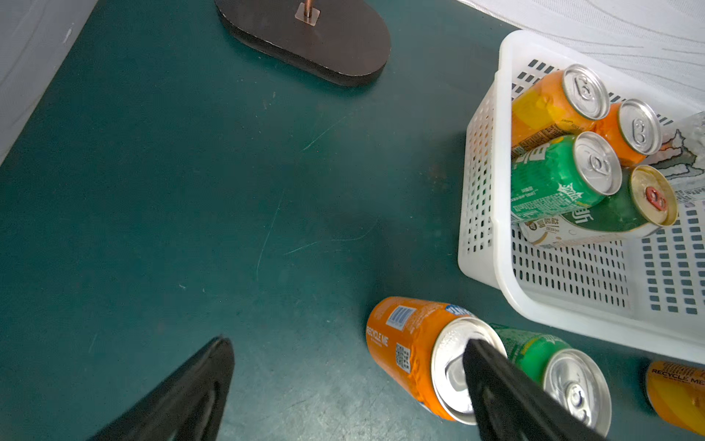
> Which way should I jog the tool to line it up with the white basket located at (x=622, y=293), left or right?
right
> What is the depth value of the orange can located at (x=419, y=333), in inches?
6.2 inches
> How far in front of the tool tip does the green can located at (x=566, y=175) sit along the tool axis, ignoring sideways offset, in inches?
5.3 inches
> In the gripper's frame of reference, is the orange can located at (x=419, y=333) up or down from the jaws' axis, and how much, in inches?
down: 1.9 inches
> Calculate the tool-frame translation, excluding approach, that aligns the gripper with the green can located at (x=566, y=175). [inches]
right: 7.2 inches, up: 0.8 inches
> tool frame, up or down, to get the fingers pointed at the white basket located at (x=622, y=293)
down
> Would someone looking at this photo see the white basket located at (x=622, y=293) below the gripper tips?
no
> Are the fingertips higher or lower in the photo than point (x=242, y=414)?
higher
